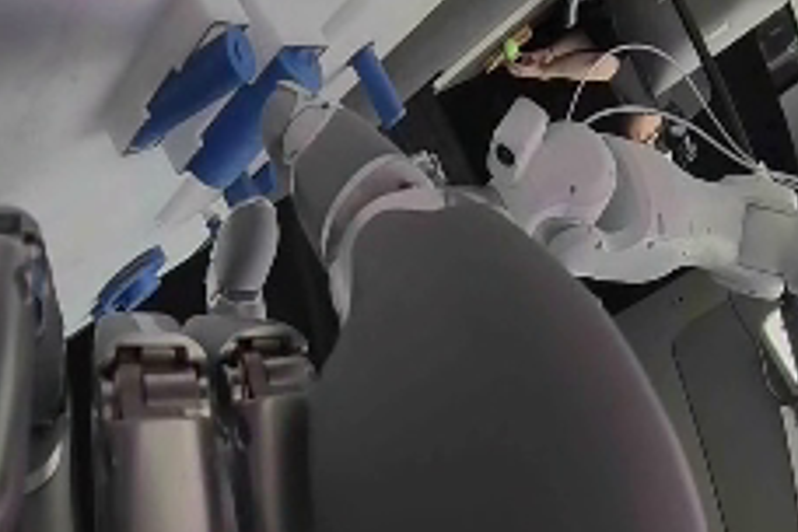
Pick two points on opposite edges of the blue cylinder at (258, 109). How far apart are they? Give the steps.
Physical size: about 5.9 cm
Edge pixels: (199, 176), (311, 51)
Apparent size = sqrt((311 - 199)^2 + (176 - 51)^2) = 168 px
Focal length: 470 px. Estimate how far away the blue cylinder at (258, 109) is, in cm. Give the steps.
Distance from the camera = focal length * physical size / apparent size = 470 * 5.9 / 168 = 16.5 cm
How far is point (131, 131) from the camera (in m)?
0.144
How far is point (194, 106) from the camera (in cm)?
13.9
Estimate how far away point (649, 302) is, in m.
2.432
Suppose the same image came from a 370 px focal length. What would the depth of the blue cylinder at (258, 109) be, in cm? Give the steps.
Distance from the camera = focal length * physical size / apparent size = 370 * 5.9 / 168 = 13.0 cm
